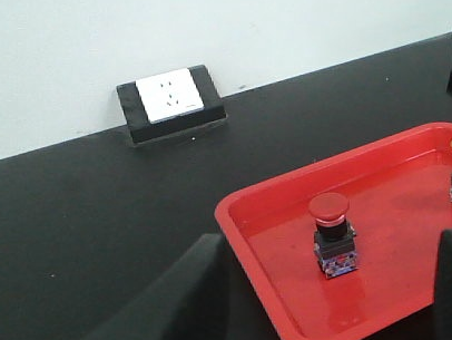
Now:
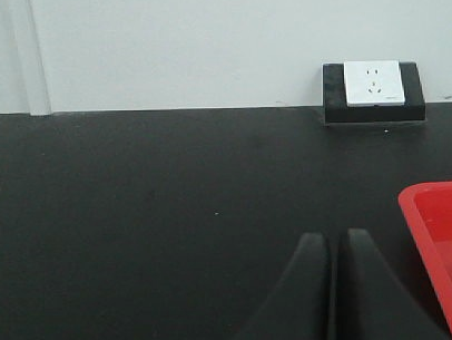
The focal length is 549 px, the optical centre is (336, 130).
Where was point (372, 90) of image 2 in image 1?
[171, 103]
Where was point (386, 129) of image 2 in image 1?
[193, 137]
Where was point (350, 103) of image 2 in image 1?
[152, 120]
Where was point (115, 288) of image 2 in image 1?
out of view
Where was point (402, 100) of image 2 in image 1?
[201, 106]
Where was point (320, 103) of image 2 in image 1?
[123, 123]
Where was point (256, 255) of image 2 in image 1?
[103, 303]
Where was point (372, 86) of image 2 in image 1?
[169, 99]
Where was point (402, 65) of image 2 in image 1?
[192, 70]
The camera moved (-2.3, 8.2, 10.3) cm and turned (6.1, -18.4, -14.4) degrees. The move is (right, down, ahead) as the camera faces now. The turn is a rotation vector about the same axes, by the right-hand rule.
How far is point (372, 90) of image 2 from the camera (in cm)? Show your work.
Match in image 1: (171, 103)
Lens distortion: small
With the camera's turn undone = (171, 103) rotated by (-6.1, 18.4, 14.4) degrees = (355, 144)
Shift in y = 144 − 90 = 54 px
Pixels from centre = 144 − 130 = 14 px
Depth = (focal length × move down − pixels from centre × move ahead) ÷ shift = (549 × 8.2 − 14 × 10.3) ÷ 54 = (4501.8 − 144.2) ÷ 54 = 4357.6 ÷ 54 = 80.7 cm
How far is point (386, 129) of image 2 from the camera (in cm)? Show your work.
Match in image 1: (193, 137)
Lens distortion: small
With the camera's turn undone = (193, 137) rotated by (-6.1, 18.4, 14.4) degrees = (366, 181)
Shift in y = 181 − 129 = 52 px
Pixels from centre = 181 − 130 = 51 px
Depth = (focal length × move down − pixels from centre × move ahead) ÷ shift = (549 × 8.2 − 51 × 10.3) ÷ 52 = (4501.8 − 525.3) ÷ 52 = 3976.5 ÷ 52 = 76.5 cm
